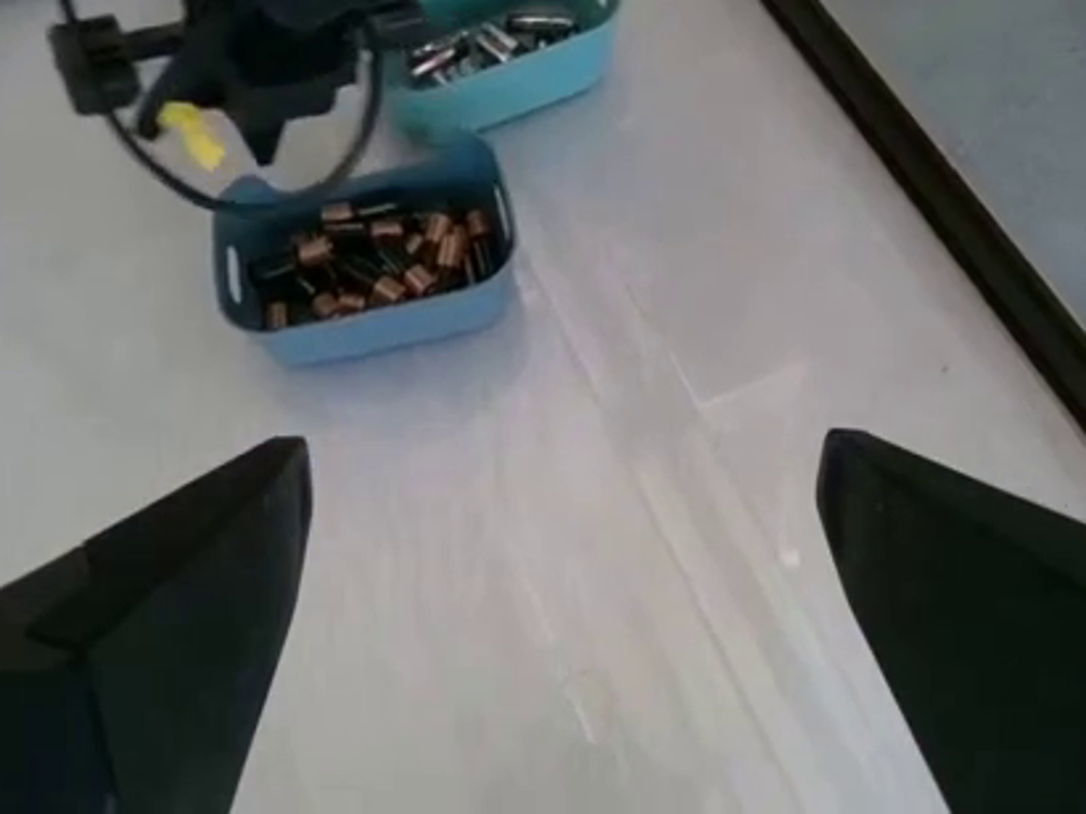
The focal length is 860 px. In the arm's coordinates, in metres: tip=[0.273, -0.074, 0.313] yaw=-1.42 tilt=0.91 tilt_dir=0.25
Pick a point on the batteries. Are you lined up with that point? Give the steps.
Batteries: pixel (371, 255)
Going straight down, the gripper lands at: (591, 749)
Offset right in the image ≈ -0.109 m
Offset up in the image ≈ 0.253 m
Image right, in the arm's axes = (cos(yaw), sin(yaw)) = (cos(-1.42), sin(-1.42)) = (0.150, -0.989)
Image up, in the arm's axes = (-sin(yaw), cos(yaw)) = (0.989, 0.150)
Move = offset right × image right + offset up × image up = -0.109 × (0.150, -0.989) + 0.253 × (0.989, 0.150) = (0.234, 0.146) m
New position = tip + move = (0.273, -0.074) + (0.234, 0.146) = (0.507, 0.072) m
Distance to move = √(0.234² + 0.146²) = 0.276 m
Lined up (within 0.02 m)? 0.276 ≥ 0.02, so no
